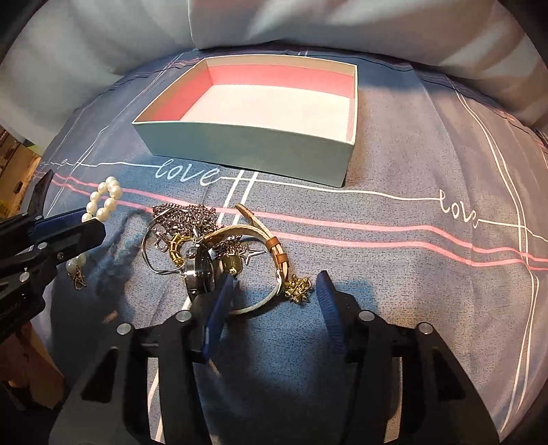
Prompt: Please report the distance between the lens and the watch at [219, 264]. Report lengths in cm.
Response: approximately 13.2 cm

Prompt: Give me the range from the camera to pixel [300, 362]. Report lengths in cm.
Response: approximately 10.1 cm

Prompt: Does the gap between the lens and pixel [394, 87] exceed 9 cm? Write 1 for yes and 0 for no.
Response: 1

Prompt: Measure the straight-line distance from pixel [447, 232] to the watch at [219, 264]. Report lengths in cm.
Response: approximately 17.0 cm

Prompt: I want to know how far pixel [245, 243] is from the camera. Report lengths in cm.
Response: approximately 14.5 cm

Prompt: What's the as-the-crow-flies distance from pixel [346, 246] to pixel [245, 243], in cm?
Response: approximately 6.8 cm

